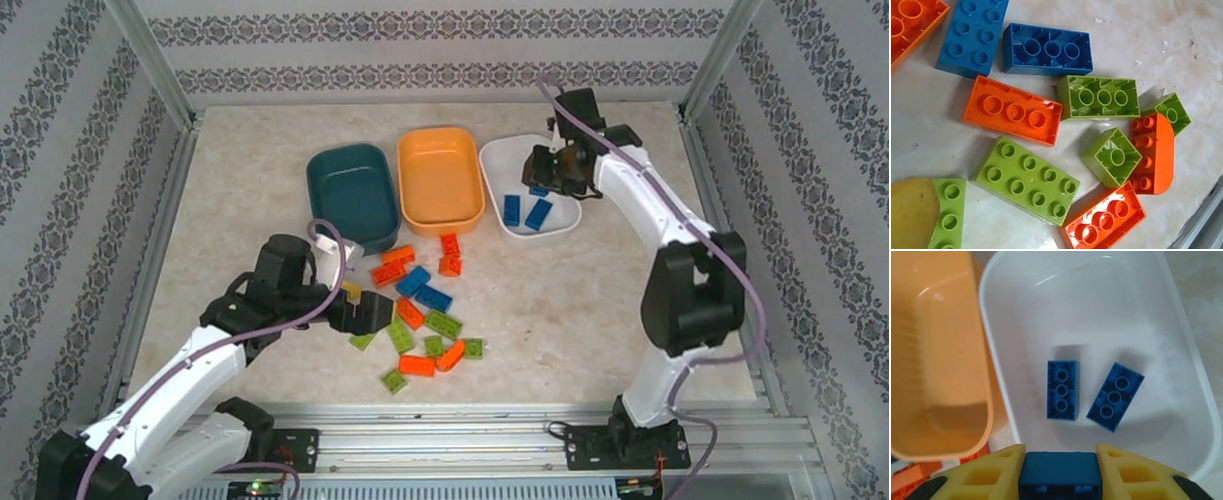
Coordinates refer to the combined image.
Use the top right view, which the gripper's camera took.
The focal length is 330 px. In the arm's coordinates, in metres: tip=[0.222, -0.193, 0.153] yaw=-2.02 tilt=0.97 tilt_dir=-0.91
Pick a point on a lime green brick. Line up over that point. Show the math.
Lime green brick: at (944, 233)
Spot straight below the gripper: (979, 202)
Offset right in the picture ≈ -0.020 m
Offset up in the picture ≈ -0.018 m
Picture right, in the arm's axes = (cos(yaw), sin(yaw)) = (cos(-2.02), sin(-2.02)) = (-0.434, -0.901)
Picture up, in the arm's axes = (-sin(yaw), cos(yaw)) = (0.901, -0.434)
Move = offset right × picture right + offset up × picture up = -0.020 × (-0.434, -0.901) + (-0.018) × (0.901, -0.434) = (-0.008, 0.026) m
Target = tip + move = (0.222, -0.193) + (-0.008, 0.026) = (0.214, -0.167) m
Length of the move = √((-0.008)² + 0.026²) = 0.027 m
Already lined up (within 0.02 m)? 0.027 ≥ 0.02, so no
